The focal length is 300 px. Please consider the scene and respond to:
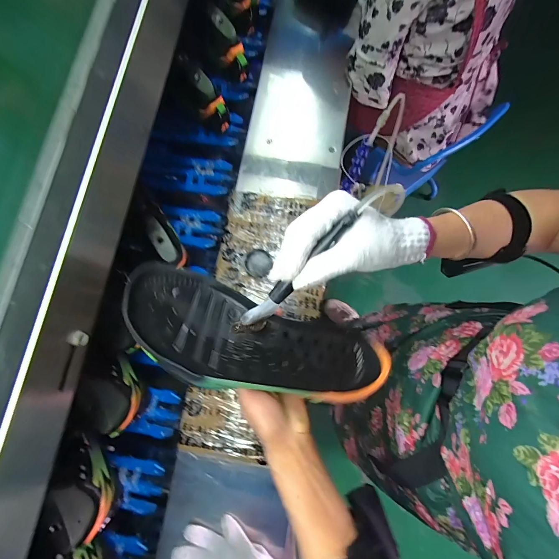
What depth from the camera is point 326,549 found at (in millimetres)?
281

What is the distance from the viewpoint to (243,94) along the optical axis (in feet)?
2.678

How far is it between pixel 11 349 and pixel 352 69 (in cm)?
87.2

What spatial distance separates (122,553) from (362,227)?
751 mm

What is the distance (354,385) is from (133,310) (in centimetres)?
24.6

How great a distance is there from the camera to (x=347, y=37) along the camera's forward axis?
3.019 ft

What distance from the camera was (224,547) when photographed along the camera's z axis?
0.543 metres

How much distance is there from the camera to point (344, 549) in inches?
11.14

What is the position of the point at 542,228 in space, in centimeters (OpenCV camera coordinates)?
(29.0, -5.6, 33.0)

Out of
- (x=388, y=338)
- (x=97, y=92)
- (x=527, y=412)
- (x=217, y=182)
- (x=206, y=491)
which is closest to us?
(x=527, y=412)

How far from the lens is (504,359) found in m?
0.230

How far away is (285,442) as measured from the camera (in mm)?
315

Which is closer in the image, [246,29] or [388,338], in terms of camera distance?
[388,338]

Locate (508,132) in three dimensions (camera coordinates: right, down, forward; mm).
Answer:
(960, -617, 1257)

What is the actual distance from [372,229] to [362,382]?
0.560 ft

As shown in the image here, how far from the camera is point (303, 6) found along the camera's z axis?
843 millimetres

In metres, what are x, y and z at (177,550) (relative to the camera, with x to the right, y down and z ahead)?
(-0.186, 0.497, 0.550)

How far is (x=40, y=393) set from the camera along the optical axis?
0.587 m

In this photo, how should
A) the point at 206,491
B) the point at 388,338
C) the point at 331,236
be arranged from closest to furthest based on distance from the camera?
the point at 331,236
the point at 388,338
the point at 206,491

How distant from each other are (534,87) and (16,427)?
6.027 feet

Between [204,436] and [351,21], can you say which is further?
[351,21]

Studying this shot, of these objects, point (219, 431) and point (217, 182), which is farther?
point (217, 182)

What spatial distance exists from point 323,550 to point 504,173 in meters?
1.729
